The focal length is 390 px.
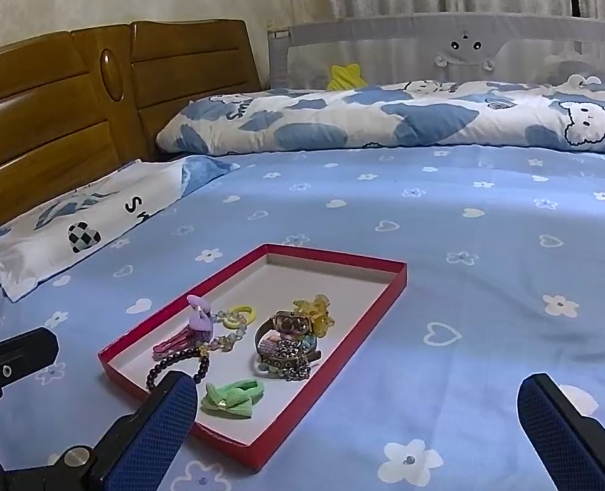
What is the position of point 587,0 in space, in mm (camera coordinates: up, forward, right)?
(1442, 1409, 1535)

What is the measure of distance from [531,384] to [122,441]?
107 millimetres

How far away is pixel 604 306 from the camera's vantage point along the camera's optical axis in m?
0.317

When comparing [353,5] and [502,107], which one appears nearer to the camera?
[502,107]

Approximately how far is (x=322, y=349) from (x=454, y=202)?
403mm

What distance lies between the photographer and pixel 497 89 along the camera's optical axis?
1.133m

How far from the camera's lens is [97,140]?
1.086m

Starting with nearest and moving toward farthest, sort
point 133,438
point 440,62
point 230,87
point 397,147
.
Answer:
1. point 133,438
2. point 397,147
3. point 440,62
4. point 230,87

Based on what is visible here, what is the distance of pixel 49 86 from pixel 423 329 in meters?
1.198

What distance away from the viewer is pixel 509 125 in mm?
916

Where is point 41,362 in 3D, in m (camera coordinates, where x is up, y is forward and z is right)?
(-0.054, 0.153, -0.131)

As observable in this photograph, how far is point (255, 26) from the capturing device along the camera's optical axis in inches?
73.19

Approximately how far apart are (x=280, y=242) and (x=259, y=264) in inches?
2.89

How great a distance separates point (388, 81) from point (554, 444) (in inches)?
70.15

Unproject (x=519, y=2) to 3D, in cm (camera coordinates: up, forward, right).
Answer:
(142.2, 163.1, 117.7)

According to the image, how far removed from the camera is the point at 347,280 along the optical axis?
465 mm

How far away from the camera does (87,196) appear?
911 millimetres

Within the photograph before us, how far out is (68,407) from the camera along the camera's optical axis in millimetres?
308

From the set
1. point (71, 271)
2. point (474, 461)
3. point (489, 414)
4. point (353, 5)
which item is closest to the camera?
point (474, 461)

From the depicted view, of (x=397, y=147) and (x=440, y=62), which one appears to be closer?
(x=397, y=147)

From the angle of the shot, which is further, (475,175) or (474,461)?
(475,175)

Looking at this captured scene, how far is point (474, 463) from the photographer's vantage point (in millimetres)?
208

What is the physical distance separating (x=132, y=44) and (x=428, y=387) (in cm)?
141.6
